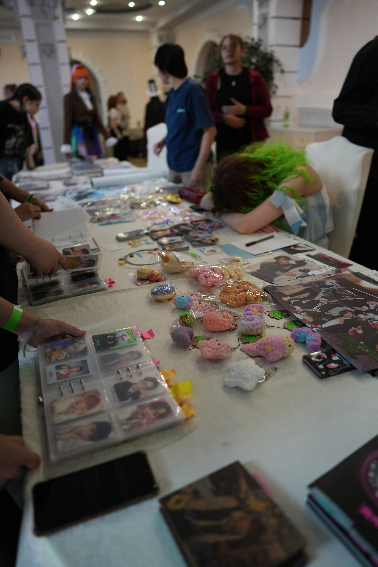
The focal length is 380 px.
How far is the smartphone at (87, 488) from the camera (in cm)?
53.1
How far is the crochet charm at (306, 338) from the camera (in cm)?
85.2
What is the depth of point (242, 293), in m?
1.029
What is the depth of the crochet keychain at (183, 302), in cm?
100.3
